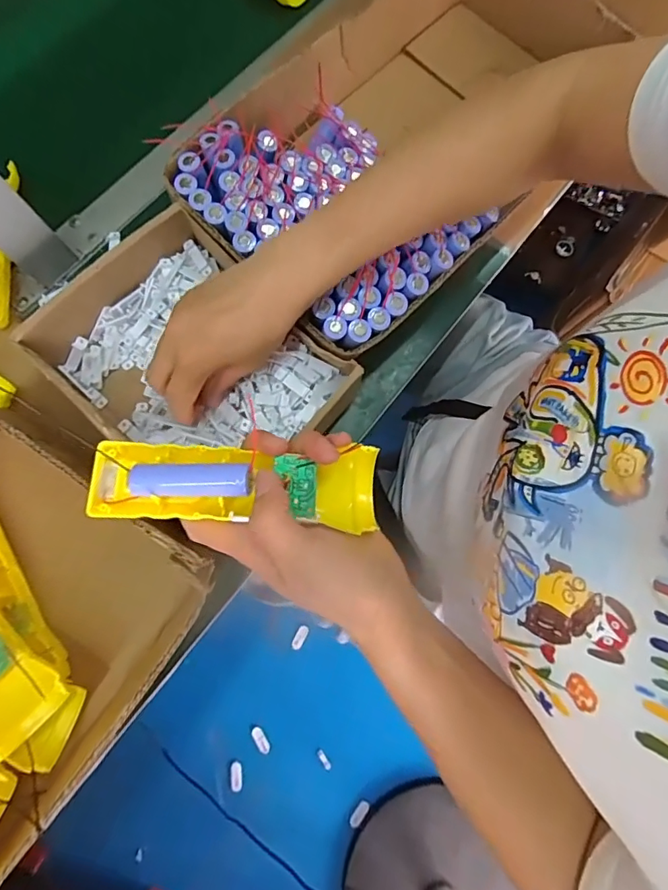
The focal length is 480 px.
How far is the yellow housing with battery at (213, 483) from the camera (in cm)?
27.8
